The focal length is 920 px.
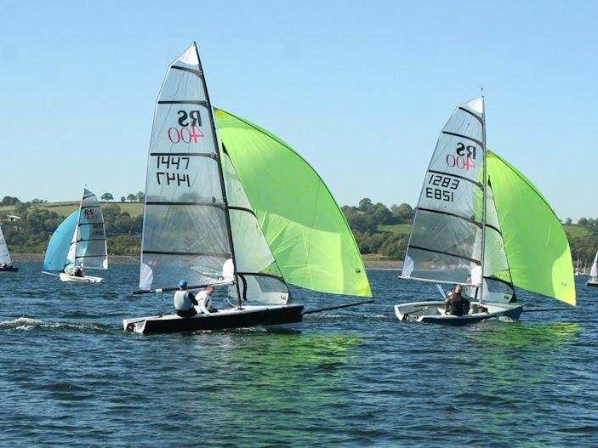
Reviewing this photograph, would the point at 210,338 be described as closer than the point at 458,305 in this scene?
Yes

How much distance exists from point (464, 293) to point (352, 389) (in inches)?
798

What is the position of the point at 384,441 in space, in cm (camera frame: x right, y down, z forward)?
(151, 382, 1619)

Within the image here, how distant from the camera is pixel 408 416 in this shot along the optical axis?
18439 mm

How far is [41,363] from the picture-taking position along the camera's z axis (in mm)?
24387

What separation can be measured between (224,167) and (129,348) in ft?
24.2

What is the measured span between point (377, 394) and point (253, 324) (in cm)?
957

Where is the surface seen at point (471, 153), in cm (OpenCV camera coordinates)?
(688, -281, 3675)

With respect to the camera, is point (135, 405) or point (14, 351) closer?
point (135, 405)

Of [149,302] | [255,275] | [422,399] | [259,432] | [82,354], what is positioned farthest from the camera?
[149,302]

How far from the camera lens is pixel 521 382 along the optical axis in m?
22.9

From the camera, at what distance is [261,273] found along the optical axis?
102ft

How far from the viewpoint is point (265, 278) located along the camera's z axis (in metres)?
31.0

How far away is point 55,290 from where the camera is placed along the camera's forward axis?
63.6 m

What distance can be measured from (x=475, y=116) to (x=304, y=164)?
9.09m

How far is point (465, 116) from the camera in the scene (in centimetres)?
3669

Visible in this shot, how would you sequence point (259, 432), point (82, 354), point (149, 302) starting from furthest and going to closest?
point (149, 302) → point (82, 354) → point (259, 432)

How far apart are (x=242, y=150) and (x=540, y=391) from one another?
1409cm

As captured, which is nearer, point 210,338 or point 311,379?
point 311,379

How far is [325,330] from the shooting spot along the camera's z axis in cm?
3384

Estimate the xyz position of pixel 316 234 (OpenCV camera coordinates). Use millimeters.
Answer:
(573, 344, 31094)

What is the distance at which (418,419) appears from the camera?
18.1 m

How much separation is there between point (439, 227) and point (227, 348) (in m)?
13.0
